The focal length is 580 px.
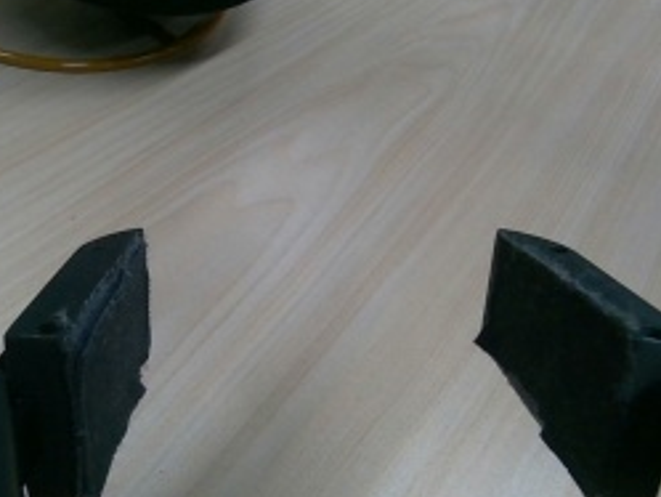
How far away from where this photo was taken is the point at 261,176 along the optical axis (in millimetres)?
233

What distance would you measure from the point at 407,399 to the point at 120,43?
0.203 meters

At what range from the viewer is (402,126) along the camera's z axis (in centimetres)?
27.5

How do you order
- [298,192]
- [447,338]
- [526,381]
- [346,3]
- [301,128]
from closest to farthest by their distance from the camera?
[526,381]
[447,338]
[298,192]
[301,128]
[346,3]

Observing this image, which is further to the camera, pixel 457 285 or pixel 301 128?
pixel 301 128

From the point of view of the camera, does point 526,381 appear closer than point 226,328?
Yes

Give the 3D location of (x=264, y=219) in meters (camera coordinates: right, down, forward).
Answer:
(-0.026, -0.011, 0.220)

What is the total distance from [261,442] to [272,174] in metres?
0.109

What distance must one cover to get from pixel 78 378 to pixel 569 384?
0.067 meters

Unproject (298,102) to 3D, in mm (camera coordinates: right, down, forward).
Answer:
(-15, -68, 267)

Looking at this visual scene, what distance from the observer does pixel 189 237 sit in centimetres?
20.6

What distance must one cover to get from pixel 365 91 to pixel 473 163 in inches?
2.47

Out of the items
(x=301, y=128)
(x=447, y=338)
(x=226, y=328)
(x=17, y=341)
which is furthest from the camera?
(x=301, y=128)

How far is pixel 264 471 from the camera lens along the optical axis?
0.543 feet

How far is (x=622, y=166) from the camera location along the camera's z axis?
29.9 centimetres

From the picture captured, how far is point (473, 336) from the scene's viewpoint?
213 mm

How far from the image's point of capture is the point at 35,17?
0.843ft

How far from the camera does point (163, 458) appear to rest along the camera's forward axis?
160 mm

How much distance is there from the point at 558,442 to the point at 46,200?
0.181 metres

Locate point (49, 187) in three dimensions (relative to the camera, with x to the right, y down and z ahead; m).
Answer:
(-0.104, -0.023, 0.203)

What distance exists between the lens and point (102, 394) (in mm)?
73

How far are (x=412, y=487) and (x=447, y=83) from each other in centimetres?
20.7
